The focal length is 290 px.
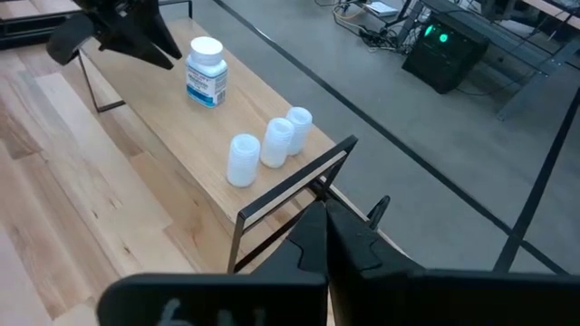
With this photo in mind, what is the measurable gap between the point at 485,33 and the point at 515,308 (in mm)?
3078

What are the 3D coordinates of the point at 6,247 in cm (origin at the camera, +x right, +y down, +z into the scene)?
(-37.9, 10.8, 38.0)

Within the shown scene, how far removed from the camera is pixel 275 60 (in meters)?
2.325

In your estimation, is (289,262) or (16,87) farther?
(16,87)

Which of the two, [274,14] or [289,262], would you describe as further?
[274,14]

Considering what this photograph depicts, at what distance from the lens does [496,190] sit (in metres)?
1.962

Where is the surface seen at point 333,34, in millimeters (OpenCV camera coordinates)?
(387, -1266, 2811)

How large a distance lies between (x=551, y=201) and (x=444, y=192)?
0.884 m

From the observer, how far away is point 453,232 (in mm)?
1658

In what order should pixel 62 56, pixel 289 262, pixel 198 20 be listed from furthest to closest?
pixel 198 20 → pixel 62 56 → pixel 289 262

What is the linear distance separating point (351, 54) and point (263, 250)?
2541 millimetres

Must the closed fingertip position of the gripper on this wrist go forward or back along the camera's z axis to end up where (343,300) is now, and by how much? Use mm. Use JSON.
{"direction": "back", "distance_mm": 30}

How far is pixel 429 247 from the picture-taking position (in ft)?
5.108

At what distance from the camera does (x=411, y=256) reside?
4.910 ft

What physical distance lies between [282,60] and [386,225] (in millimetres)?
1525

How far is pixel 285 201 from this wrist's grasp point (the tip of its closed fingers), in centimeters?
25.5

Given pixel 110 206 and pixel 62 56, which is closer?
pixel 62 56

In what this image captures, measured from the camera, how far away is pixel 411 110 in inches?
91.70

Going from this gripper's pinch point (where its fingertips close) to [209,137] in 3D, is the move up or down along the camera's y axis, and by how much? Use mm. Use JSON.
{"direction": "up", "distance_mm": 56}

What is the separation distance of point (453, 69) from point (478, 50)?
209 mm

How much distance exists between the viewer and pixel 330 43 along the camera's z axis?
2.700 m

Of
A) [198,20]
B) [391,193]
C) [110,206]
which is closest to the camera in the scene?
[110,206]

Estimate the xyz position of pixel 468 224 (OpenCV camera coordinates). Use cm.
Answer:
(103.4, 34.9, 171.7)

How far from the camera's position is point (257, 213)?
30.9 cm

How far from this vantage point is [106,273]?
0.390 meters

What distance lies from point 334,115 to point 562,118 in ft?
8.238

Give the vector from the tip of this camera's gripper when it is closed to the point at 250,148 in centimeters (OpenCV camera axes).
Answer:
(-5.7, -3.7, 20.3)
